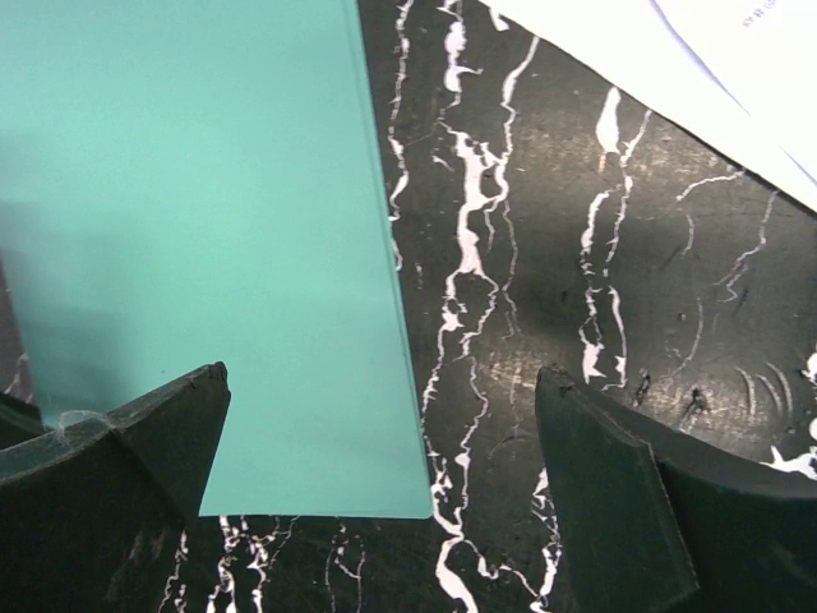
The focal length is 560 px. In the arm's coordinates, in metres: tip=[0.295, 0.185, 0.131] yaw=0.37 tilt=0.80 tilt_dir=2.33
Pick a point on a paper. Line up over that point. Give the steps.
Paper: pixel (617, 37)
Going straight down, the gripper lands at: (476, 315)
Offset right in the image ~ 0.056 m
Offset up in the image ~ 0.116 m
Image right, in the arm's axes = (cos(yaw), sin(yaw)) = (cos(0.37), sin(0.37)) = (0.932, 0.362)
Image up, in the arm's axes = (-sin(yaw), cos(yaw)) = (-0.362, 0.932)
Move = offset right * image right + offset up * image up = 0.056 * (0.932, 0.362) + 0.116 * (-0.362, 0.932) = (0.010, 0.128) m
Target = tip + move = (0.295, 0.185) + (0.010, 0.128) = (0.305, 0.313) m
Length of the move = sqrt(0.010**2 + 0.128**2) = 0.128 m
Already lined up (within 0.02 m)? 0.128 >= 0.02, so no
